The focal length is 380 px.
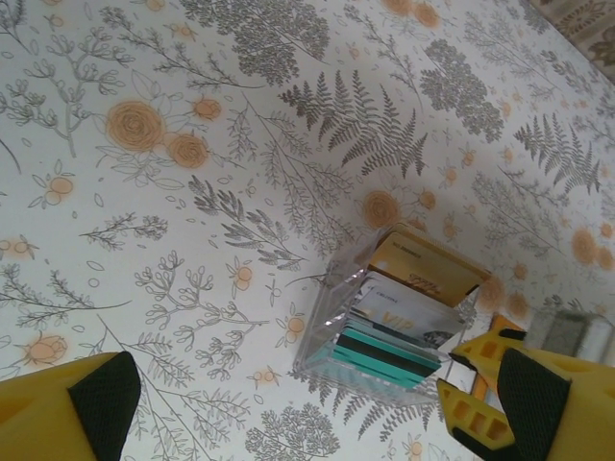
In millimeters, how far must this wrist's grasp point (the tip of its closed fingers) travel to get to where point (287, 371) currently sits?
211

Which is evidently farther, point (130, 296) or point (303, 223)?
point (303, 223)

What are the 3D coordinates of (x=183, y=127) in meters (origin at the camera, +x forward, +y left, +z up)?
(0.289, 0.099, 0.080)

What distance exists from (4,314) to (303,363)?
198mm

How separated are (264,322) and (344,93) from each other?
22.1cm

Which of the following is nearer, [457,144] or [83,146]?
[83,146]

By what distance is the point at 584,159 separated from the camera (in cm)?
48.3

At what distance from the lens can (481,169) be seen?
40.7cm

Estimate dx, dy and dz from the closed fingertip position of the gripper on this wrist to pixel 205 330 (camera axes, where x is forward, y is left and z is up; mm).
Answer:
(178, 79, -38)

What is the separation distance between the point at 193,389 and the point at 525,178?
411mm

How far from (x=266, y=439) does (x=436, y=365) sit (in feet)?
0.455

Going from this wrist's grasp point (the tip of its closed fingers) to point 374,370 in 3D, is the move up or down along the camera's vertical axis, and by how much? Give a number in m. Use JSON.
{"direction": "down", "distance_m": 0.070}

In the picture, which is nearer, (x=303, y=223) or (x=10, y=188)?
(x=10, y=188)

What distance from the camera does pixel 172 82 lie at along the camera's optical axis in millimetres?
291

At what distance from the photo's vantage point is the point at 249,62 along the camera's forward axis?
319mm

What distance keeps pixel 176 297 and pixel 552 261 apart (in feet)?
1.337

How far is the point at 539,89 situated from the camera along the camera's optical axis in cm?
47.0

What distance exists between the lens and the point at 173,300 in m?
0.267

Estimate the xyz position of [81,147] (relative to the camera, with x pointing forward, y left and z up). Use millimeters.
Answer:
(259, 161, 59)

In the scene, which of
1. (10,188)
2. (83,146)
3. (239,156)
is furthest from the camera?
(239,156)

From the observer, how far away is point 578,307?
0.432 metres

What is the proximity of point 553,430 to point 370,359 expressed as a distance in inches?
8.24

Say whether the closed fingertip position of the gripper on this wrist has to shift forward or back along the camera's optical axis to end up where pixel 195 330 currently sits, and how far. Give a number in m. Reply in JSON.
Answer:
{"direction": "forward", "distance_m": 0.175}

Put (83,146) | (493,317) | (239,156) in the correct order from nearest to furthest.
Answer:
(83,146) < (239,156) < (493,317)

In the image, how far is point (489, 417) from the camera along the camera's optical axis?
7.98 inches

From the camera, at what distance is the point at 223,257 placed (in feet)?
0.935

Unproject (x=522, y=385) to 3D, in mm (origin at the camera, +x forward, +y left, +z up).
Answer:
(83, -47, -35)
